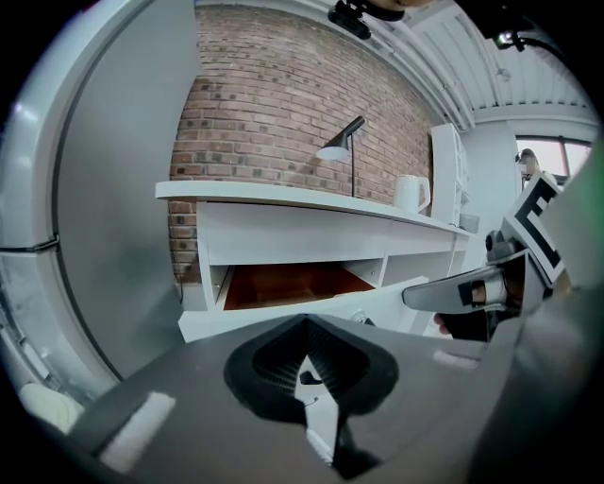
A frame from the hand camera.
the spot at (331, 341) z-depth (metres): 0.075
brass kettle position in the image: brass kettle not found
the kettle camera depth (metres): 0.610
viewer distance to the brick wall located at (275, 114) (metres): 0.572
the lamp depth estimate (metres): 0.533
